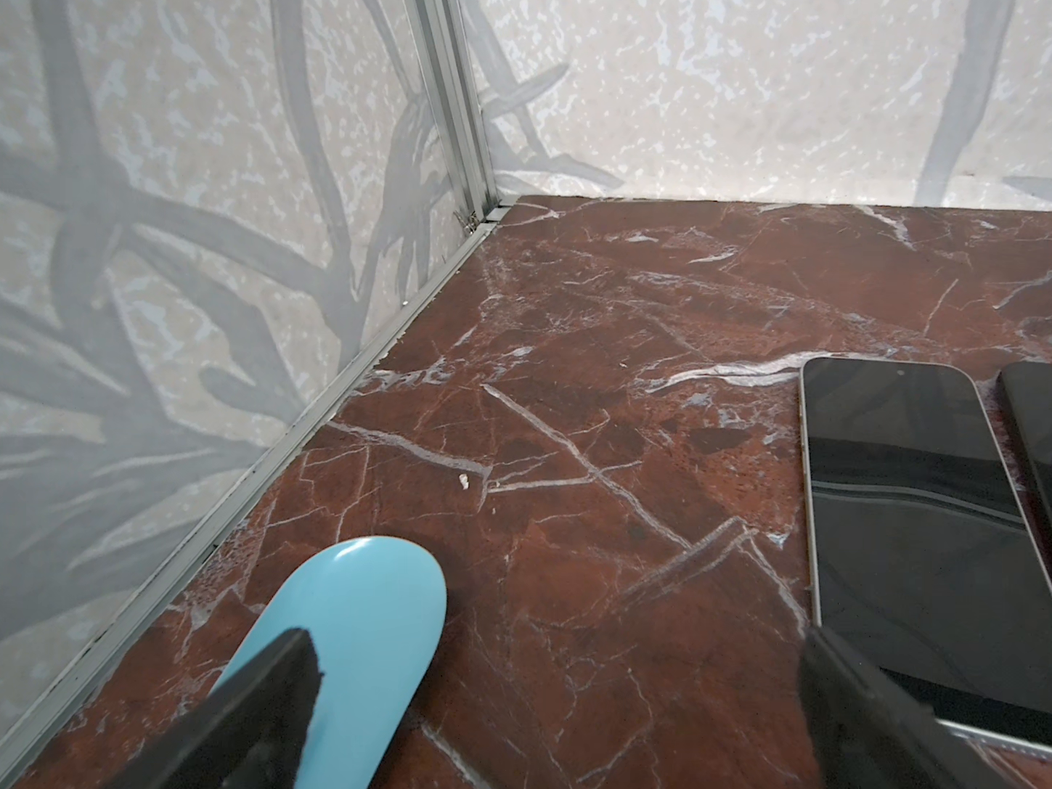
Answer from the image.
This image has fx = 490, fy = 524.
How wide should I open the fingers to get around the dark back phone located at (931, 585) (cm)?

About 8.3 cm.

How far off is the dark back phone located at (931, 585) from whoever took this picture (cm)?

About 16.7 cm.

